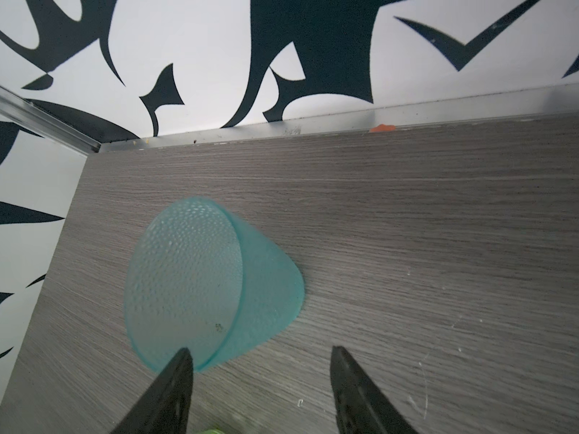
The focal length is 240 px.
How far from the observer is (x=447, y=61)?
0.185m

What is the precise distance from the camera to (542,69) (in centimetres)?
17.8

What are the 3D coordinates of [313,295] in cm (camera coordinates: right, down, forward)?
(1.8, 6.0, 20.0)

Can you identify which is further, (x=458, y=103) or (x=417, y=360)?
(x=458, y=103)

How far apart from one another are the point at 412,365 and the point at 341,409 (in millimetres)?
104

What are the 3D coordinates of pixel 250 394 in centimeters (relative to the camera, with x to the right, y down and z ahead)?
(-3.3, 13.6, 19.7)

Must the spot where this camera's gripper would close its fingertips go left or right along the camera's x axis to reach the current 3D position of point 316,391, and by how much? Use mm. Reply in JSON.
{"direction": "right", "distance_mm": 28}

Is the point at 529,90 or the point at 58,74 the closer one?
the point at 529,90

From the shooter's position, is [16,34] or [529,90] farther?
[16,34]

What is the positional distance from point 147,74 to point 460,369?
35.6 centimetres

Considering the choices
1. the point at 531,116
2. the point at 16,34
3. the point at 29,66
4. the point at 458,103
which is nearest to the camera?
the point at 531,116

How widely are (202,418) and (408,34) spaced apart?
0.323m

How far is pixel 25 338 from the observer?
1.174 ft

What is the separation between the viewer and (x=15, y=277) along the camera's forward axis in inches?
14.37

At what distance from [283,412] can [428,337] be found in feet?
0.384

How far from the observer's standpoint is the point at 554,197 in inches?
6.45

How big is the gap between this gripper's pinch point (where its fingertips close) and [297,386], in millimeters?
116

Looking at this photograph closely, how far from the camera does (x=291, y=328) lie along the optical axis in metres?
0.199

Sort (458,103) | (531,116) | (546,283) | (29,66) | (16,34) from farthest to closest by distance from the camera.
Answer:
1. (29,66)
2. (16,34)
3. (458,103)
4. (531,116)
5. (546,283)

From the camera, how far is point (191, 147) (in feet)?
1.057

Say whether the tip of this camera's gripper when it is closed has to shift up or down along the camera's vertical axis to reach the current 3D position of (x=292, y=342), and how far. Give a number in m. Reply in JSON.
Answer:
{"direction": "down", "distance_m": 0.043}

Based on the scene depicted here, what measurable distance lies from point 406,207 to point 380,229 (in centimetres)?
2.4

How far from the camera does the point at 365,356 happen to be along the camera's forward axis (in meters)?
0.175

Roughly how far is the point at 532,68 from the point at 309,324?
22.6 cm

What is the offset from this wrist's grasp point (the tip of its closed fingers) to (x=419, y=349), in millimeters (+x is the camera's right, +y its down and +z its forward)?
(92, 29, 71)

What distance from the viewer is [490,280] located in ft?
0.535

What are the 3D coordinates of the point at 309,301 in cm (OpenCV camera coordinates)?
(1.5, 6.4, 20.0)
